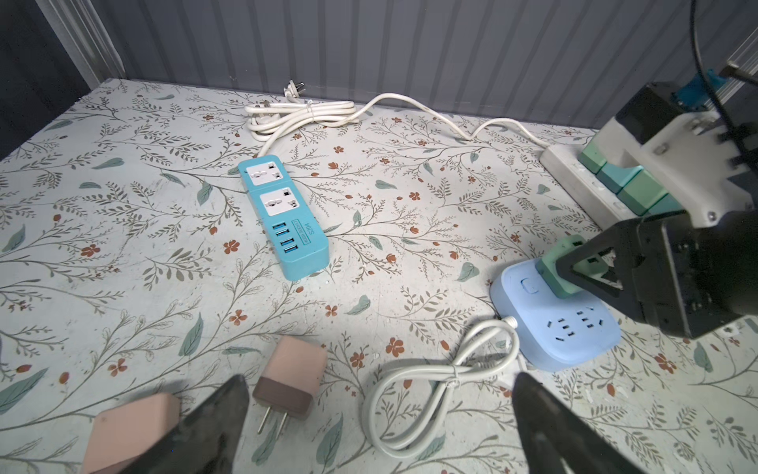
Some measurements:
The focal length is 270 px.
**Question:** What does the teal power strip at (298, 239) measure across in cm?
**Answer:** 5.0 cm

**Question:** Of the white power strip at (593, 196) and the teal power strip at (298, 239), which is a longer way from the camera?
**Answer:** the white power strip

